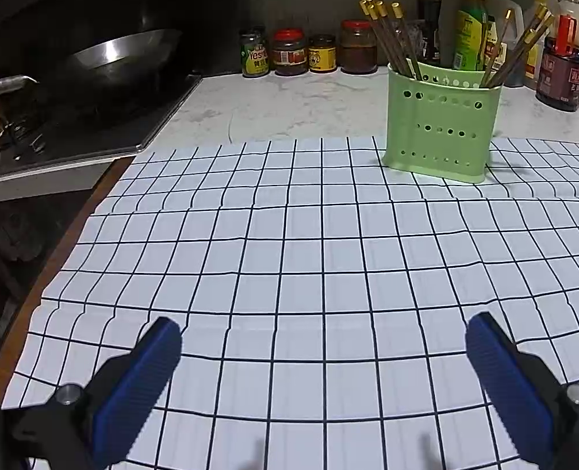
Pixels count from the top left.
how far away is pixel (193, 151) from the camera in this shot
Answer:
542 millimetres
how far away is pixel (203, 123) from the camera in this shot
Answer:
633 millimetres
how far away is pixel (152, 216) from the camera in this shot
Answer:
414 millimetres
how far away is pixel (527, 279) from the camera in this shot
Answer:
287 millimetres
